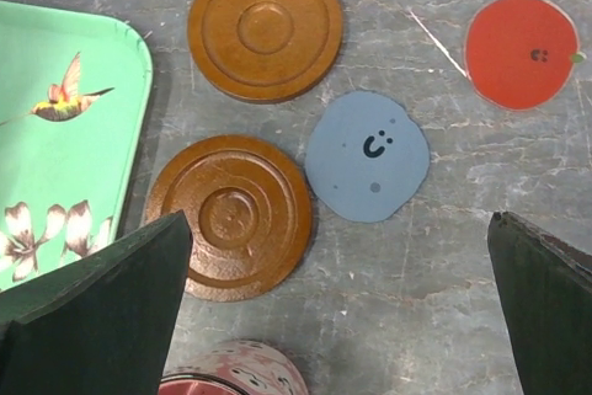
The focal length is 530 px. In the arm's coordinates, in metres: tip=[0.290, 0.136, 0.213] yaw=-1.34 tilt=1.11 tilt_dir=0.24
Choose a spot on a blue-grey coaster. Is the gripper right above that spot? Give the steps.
Blue-grey coaster: pixel (367, 155)
Spot straight below the gripper: (349, 257)
Offset right in the image ~ 0.013 m
Offset up in the image ~ 0.068 m
Image right, in the arm's axes = (cos(yaw), sin(yaw)) = (cos(-1.34), sin(-1.34)) = (0.229, -0.973)
Image up, in the arm's axes = (-sin(yaw), cos(yaw)) = (0.973, 0.229)
Move = offset right * image right + offset up * image up = 0.013 * (0.229, -0.973) + 0.068 * (0.973, 0.229) = (0.069, 0.003) m
Goal = tip + move = (0.290, 0.136) + (0.069, 0.003) = (0.359, 0.139) m
Distance to move = sqrt(0.069**2 + 0.003**2) = 0.069 m
Lined up (within 0.02 m)? 0.069 >= 0.02, so no
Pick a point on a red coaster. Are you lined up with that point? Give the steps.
Red coaster: pixel (521, 51)
Spot straight below the gripper: (349, 257)
Offset right in the image ~ 0.122 m
Offset up in the image ~ 0.143 m
Image right, in the arm's axes = (cos(yaw), sin(yaw)) = (cos(-1.34), sin(-1.34)) = (0.229, -0.973)
Image up, in the arm's axes = (-sin(yaw), cos(yaw)) = (0.973, 0.229)
Move = offset right * image right + offset up * image up = 0.122 * (0.229, -0.973) + 0.143 * (0.973, 0.229) = (0.167, -0.086) m
Goal = tip + move = (0.290, 0.136) + (0.167, -0.086) = (0.457, 0.050) m
Distance to move = sqrt(0.167**2 + (-0.086)**2) = 0.188 m
Lined up (within 0.02 m)? 0.188 >= 0.02, so no
